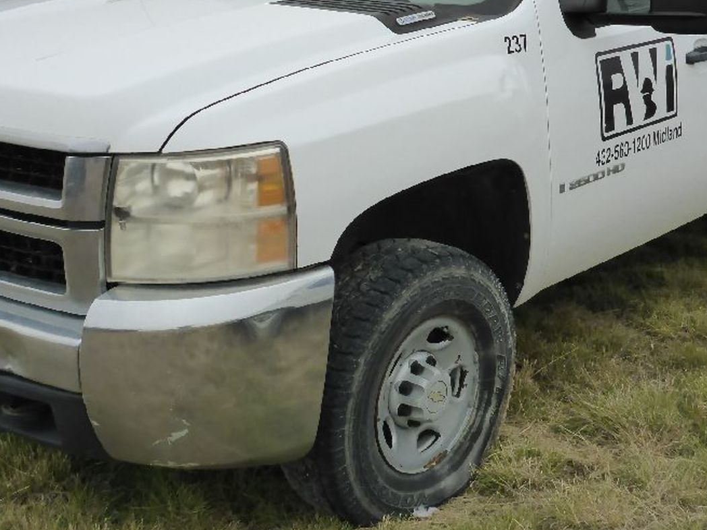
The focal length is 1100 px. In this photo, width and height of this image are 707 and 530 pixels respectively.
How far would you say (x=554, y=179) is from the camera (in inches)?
132

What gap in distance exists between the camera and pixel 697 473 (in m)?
3.29

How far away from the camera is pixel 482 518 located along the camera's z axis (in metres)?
3.06

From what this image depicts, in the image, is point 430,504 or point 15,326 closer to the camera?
point 15,326

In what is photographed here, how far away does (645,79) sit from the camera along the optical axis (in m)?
3.69

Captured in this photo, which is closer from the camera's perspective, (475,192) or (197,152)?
(197,152)

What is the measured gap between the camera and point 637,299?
15.6 feet

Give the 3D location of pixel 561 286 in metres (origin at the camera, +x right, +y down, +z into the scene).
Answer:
(0.94, 0.10, 4.94)

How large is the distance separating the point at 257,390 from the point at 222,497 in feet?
2.49

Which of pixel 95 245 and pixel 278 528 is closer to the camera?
pixel 95 245

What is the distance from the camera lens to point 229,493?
3.23 m

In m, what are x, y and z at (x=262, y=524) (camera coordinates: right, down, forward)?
(-0.25, 0.71, 3.07)

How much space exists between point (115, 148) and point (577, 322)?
99.5 inches

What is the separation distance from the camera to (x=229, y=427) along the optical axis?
260 centimetres

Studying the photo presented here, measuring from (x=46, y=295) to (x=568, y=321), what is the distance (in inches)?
97.0

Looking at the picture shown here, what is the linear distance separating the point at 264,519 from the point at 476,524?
23.0 inches

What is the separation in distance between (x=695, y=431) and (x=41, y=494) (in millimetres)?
2045

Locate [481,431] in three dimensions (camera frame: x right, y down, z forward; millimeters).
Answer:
(379, 490, 3277)

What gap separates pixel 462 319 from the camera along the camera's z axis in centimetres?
312

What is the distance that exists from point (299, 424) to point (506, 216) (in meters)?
1.04

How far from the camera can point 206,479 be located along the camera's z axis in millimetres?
3288
